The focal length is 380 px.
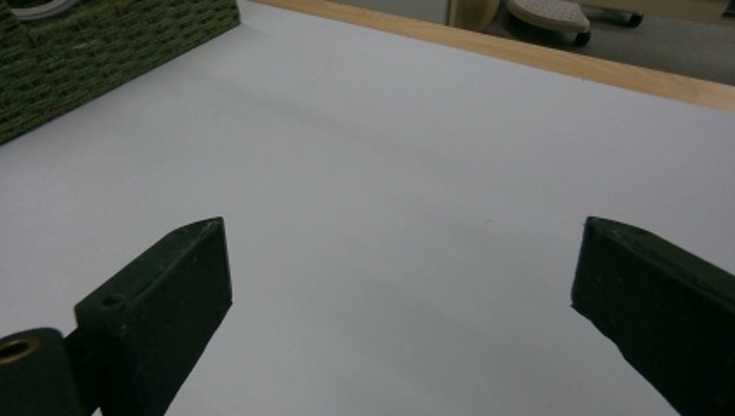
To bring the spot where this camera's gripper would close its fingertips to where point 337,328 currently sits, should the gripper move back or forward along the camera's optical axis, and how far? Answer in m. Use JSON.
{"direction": "forward", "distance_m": 0.101}

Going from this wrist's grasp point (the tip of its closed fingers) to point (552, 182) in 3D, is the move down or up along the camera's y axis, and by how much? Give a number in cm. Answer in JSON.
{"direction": "up", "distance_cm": 2.5}

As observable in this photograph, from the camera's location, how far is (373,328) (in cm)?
21.3

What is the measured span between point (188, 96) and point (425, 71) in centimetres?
24.7

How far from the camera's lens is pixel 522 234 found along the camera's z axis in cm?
25.1

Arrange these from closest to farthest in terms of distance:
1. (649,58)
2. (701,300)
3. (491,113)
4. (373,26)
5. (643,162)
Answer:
(701,300) < (643,162) < (491,113) < (373,26) < (649,58)

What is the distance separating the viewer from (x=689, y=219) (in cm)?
25.3

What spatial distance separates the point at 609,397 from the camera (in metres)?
0.182

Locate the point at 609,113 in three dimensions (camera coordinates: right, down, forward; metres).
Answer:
(0.215, -0.083, 0.332)

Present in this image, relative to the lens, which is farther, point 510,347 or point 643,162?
point 643,162

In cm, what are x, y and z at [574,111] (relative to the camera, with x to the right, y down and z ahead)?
(18.7, -8.6, 33.7)

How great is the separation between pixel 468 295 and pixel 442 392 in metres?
0.058

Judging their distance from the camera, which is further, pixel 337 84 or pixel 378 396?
pixel 337 84

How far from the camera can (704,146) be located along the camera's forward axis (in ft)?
0.981

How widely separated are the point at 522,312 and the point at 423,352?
62mm

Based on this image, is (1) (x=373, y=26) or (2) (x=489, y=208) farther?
(1) (x=373, y=26)

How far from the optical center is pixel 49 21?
0.339 meters

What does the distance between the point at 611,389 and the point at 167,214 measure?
29.7cm

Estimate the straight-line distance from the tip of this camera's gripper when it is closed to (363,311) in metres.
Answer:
0.121

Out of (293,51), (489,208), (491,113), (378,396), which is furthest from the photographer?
(293,51)

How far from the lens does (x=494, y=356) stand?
0.199 metres

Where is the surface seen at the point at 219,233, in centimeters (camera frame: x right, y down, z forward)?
(-3.4, 0.6, 8.6)

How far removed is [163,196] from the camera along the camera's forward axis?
0.290 metres

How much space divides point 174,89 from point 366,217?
27.6cm

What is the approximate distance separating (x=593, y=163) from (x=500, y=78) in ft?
0.441

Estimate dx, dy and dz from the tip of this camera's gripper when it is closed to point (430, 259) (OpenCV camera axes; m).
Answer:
(0.032, 0.026, 0.129)

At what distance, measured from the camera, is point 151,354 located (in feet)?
0.209
